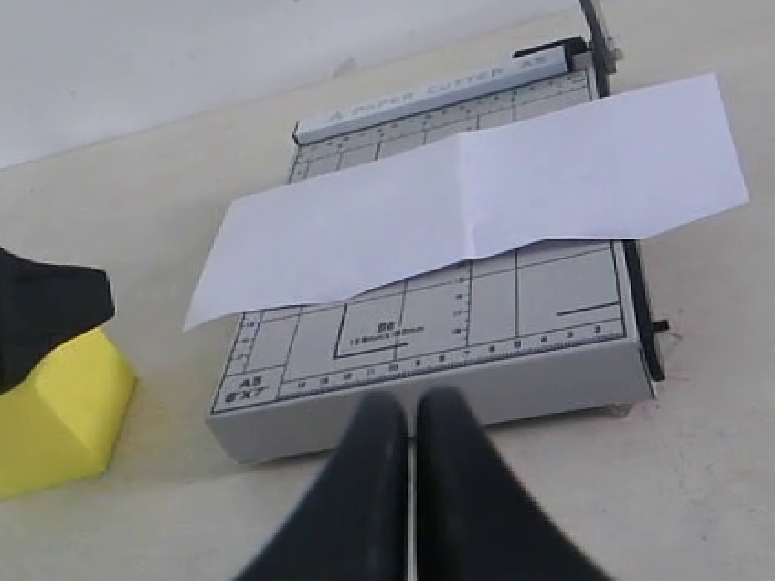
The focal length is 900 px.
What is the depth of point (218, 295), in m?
0.436
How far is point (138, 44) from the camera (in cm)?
68.3
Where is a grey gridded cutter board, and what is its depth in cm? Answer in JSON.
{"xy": [529, 329], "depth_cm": 33.9}
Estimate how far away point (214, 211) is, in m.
0.584
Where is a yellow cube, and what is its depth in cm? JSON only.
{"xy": [44, 433], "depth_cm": 40.0}
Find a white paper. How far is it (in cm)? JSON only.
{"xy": [635, 165], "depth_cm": 39.5}
